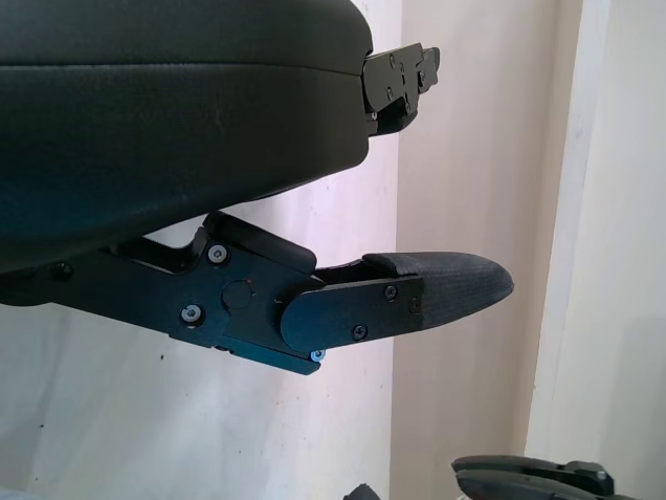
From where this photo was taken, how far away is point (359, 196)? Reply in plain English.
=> 38.4 cm from the camera.
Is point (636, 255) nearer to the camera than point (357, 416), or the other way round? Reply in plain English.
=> That's point (357, 416).
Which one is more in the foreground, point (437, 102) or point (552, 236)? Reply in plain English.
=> Pretty sure it's point (552, 236).
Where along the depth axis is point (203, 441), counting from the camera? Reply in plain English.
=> Looks like 18.0 cm.
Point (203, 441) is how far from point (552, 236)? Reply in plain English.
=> Close to 40.3 cm.
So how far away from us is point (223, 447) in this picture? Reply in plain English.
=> Estimated at 19.4 cm.
